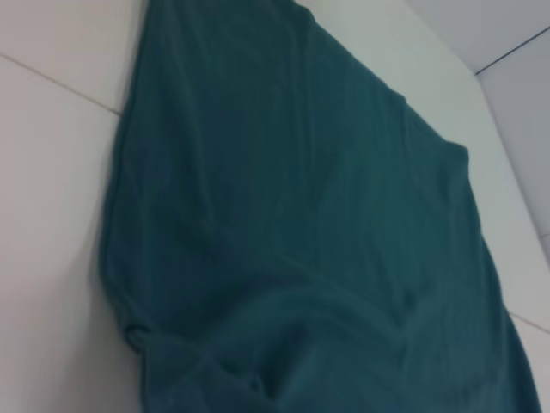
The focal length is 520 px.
From where this photo was taken, how far away is point (113, 102)?
A: 0.317 m
B: 0.222 m
C: 0.453 m
Answer:
A: 0.317 m
Work out whether point (512, 290) or point (335, 268) is the more distant one.
A: point (335, 268)
B: point (512, 290)
Answer:
B: point (512, 290)
Give the depth of point (307, 218) relative to the camera.
A: 0.233 m
B: 0.409 m
Answer:
B: 0.409 m
